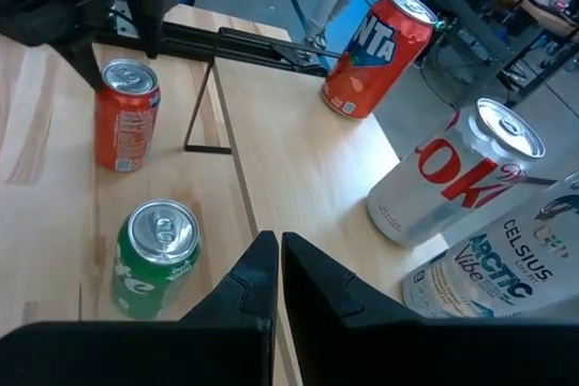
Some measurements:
The green Sprite can seen at 159,239 and the orange-red can seen at 389,41 sit about twenty-seven centimetres from each other.
The distance from the camera to the green Sprite can seen at 159,239 is twenty-five centimetres.
The span of the green Sprite can seen at 159,239 from edge to edge is six centimetres.
